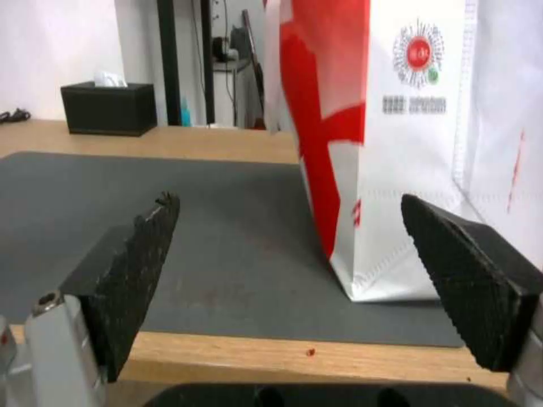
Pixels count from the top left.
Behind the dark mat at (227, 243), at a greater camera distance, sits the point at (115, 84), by 389 mm.
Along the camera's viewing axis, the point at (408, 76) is 254 mm out.
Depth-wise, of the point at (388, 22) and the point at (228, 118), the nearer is the point at (388, 22).
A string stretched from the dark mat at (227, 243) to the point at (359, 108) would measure 218 mm.
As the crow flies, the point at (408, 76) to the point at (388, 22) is 41 mm.
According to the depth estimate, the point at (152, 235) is 101 mm from the camera.
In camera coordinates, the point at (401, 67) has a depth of 254 mm.
